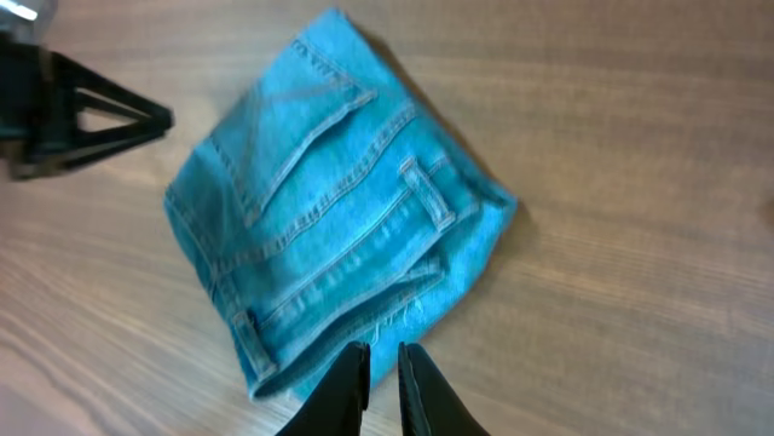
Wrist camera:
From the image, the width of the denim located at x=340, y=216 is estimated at 0.23 metres.
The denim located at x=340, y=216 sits 0.30 metres from the camera.
